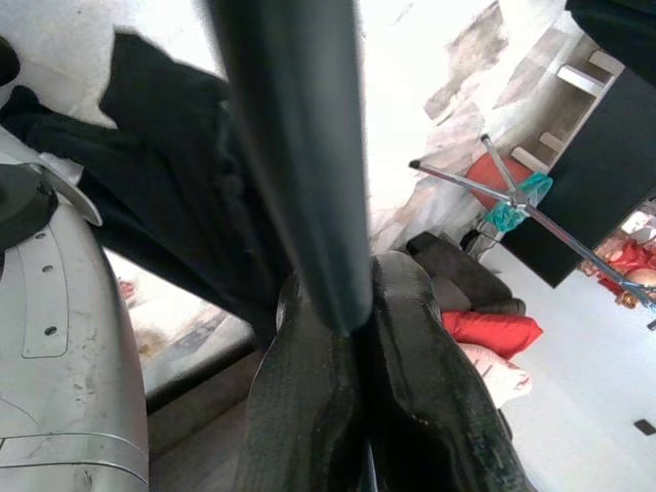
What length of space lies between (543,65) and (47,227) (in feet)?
4.832

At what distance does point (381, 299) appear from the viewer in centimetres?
7.1

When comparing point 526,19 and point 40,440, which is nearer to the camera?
point 40,440

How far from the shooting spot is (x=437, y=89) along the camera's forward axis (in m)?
1.128

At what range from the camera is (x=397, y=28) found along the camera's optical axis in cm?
86.6

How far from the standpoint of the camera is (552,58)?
1314 millimetres

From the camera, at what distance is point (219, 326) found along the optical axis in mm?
1200

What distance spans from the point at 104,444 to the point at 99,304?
0.281ft

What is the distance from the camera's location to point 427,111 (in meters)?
1.200

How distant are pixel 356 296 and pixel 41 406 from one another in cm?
20.2

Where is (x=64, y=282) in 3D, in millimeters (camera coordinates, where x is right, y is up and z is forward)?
(-158, -21, 247)

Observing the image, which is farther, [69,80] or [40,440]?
[69,80]

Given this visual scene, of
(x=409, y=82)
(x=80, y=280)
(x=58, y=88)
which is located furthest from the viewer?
(x=409, y=82)

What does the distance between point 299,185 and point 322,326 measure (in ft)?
0.077

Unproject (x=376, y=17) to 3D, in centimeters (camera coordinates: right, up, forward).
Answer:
(9.5, 45.5, 82.1)

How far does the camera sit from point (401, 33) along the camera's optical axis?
34.88 inches

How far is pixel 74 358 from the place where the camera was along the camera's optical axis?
21.6 cm
